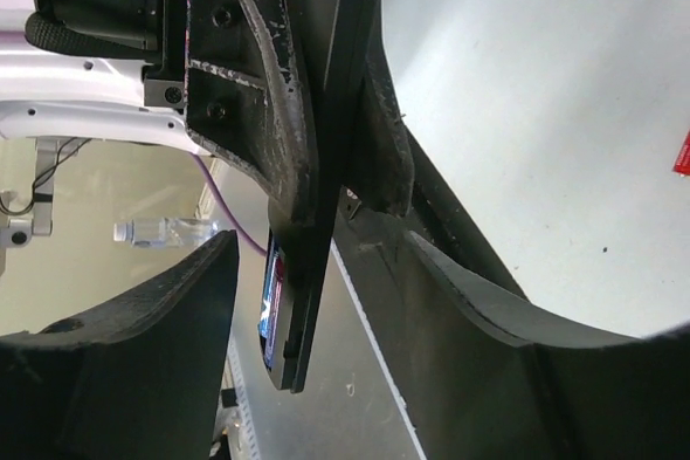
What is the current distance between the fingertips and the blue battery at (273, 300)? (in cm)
I estimate 2.5 cm.
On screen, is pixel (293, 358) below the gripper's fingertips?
Yes.
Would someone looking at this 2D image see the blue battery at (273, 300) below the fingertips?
Yes.
